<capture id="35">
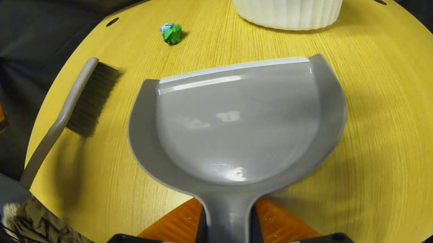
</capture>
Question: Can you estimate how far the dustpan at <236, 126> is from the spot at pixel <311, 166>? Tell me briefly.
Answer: Just about 0.086m.

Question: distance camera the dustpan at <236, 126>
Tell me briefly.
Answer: The depth is 0.178m.

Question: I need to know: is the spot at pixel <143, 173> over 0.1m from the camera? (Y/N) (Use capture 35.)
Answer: Y

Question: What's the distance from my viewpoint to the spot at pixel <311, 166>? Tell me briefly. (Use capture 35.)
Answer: That's 0.117m.

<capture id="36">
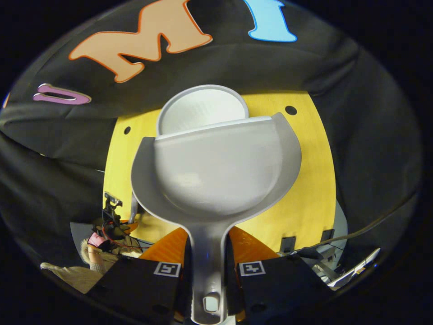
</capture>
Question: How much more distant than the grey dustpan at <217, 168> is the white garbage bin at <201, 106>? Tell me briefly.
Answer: Just about 0.219m.

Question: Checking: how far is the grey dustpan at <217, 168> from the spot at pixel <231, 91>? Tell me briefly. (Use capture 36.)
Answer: Around 0.274m, point to point.

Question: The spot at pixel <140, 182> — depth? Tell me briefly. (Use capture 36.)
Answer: I'd say 0.160m.

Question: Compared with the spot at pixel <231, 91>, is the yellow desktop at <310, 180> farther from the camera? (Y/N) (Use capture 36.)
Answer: Y

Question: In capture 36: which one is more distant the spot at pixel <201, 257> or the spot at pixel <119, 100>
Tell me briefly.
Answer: I'd go with the spot at pixel <119, 100>.

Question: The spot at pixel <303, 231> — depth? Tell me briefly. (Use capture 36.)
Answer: Roughly 0.414m.

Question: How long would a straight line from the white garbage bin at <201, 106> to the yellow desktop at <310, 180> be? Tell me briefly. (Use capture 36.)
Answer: Approximately 0.487m.

